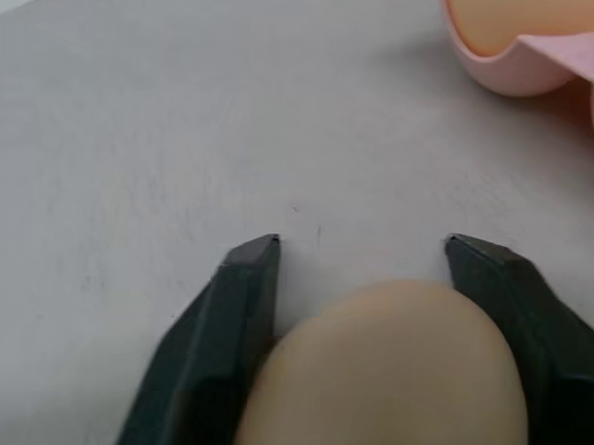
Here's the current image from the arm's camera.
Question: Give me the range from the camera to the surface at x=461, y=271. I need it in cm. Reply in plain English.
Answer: The surface at x=461, y=271 sits about 10.3 cm away.

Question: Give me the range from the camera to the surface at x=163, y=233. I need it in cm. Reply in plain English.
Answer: The surface at x=163, y=233 sits about 12.0 cm away.

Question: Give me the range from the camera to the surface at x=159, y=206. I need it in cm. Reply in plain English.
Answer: The surface at x=159, y=206 sits about 11.3 cm away.

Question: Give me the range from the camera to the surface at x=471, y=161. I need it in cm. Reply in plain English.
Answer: The surface at x=471, y=161 sits about 11.5 cm away.

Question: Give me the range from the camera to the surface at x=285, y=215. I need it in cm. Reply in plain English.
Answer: The surface at x=285, y=215 sits about 11.1 cm away.

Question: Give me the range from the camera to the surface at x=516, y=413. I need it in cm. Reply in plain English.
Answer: The surface at x=516, y=413 sits about 6.3 cm away.

